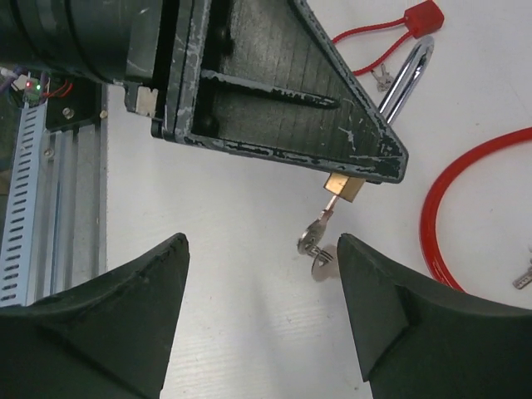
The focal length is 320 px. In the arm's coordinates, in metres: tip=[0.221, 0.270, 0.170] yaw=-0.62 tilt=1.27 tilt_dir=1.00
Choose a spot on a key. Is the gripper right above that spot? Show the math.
Key: at (381, 81)
Going straight down, the gripper lands at: (292, 286)
Error right in the picture ≈ 0.105 m
Error up in the picture ≈ 0.216 m
Picture right, in the arm's axes = (cos(yaw), sin(yaw)) = (cos(-0.62), sin(-0.62)) = (0.814, -0.581)
Picture up, in the arm's axes = (-sin(yaw), cos(yaw)) = (0.581, 0.814)
Move = error right × picture right + error up × picture up = 0.105 × (0.814, -0.581) + 0.216 × (0.581, 0.814) = (0.211, 0.115) m
Target = tip + move = (0.221, 0.270) + (0.211, 0.115) = (0.432, 0.385) m
Length of the move = √(0.211² + 0.115²) = 0.240 m
Lined up (within 0.02 m)? 0.240 ≥ 0.02, so no
